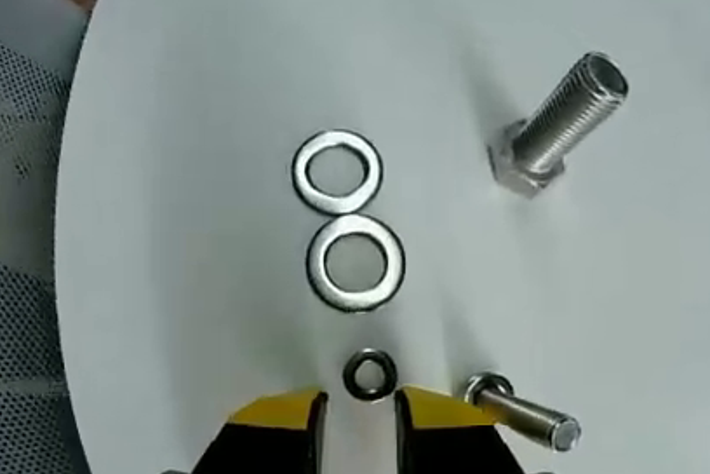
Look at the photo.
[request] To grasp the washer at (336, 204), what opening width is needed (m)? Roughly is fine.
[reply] roughly 0.03m
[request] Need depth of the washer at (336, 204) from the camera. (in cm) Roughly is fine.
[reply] roughly 14cm
